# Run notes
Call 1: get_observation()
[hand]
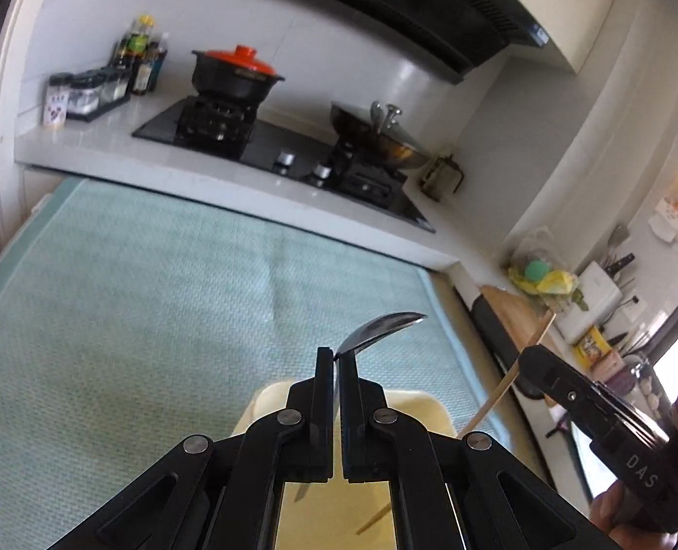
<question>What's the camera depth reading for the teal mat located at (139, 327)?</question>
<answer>roughly 10.6 inches</answer>
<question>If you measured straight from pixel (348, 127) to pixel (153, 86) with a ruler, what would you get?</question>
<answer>roughly 25.2 inches</answer>
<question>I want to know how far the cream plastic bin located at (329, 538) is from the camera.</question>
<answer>roughly 7.6 inches</answer>
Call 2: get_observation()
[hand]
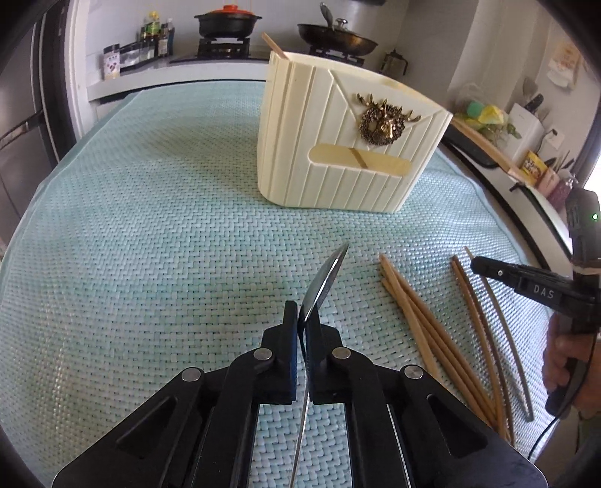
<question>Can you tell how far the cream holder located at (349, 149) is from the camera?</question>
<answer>roughly 6.5 inches</answer>
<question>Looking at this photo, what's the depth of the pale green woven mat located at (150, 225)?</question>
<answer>roughly 6.6 inches</answer>
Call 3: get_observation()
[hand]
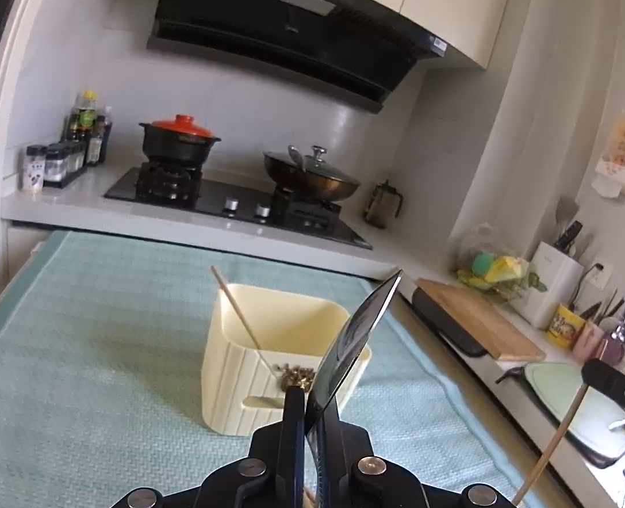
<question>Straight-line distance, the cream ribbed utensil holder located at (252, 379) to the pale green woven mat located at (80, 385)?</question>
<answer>roughly 8.3 inches</answer>
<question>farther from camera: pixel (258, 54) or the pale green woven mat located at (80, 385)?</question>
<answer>pixel (258, 54)</answer>
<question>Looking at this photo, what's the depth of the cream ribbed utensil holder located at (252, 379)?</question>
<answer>roughly 12.5 inches</answer>
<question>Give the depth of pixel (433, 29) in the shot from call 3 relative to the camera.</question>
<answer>roughly 35.8 inches</answer>
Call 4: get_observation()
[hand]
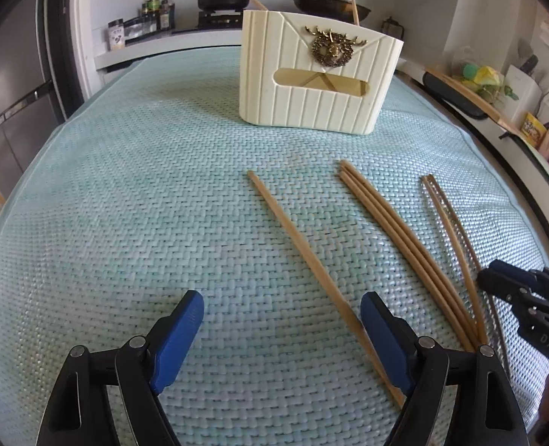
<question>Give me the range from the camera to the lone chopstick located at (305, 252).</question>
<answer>roughly 5.6 inches</answer>
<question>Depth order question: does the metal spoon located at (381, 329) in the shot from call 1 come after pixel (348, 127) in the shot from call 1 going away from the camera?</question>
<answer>no</answer>
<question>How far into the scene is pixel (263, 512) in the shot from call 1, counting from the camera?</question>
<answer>roughly 1.8 inches</answer>
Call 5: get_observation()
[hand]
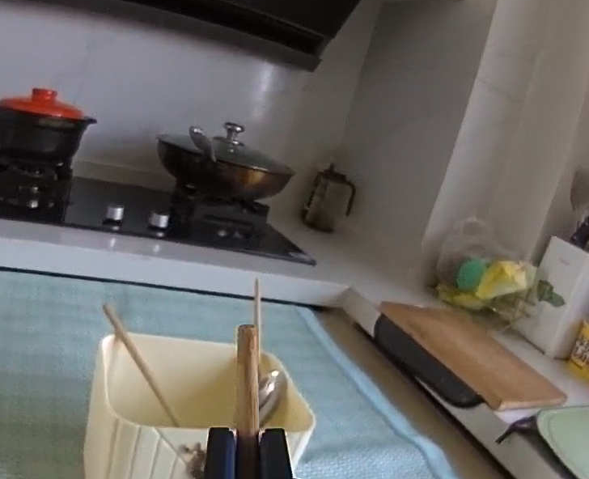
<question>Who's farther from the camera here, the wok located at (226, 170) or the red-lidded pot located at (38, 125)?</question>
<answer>the wok</answer>
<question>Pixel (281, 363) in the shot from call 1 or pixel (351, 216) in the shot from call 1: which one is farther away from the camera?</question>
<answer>pixel (351, 216) in the shot from call 1</answer>
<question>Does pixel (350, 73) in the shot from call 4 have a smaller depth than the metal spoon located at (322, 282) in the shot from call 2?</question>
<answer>no</answer>
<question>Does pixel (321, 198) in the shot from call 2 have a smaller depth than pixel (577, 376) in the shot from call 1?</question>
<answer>no</answer>
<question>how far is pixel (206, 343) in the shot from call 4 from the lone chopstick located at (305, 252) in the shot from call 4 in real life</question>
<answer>roughly 3.1 inches</answer>
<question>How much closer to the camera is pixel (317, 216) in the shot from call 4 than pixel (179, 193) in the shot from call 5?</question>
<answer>38.6 inches</answer>
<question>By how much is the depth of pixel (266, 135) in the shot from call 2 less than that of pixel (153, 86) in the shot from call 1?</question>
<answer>19.8 inches</answer>
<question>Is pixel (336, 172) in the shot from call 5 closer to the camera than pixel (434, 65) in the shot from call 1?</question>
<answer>no</answer>
